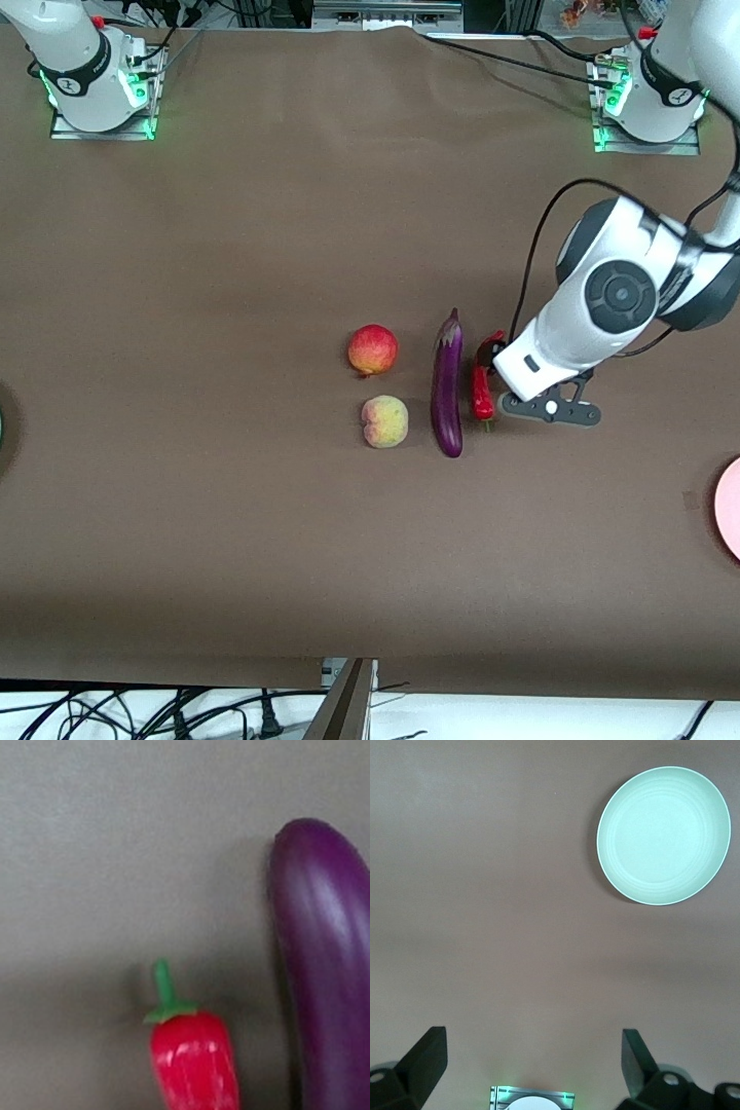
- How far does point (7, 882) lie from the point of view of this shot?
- 24 centimeters
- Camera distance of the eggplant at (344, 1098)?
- 23 centimeters
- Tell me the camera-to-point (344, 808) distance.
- 26 centimeters
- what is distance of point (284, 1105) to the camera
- 26 centimeters
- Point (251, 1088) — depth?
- 26 centimeters
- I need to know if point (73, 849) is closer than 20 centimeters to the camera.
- Nope
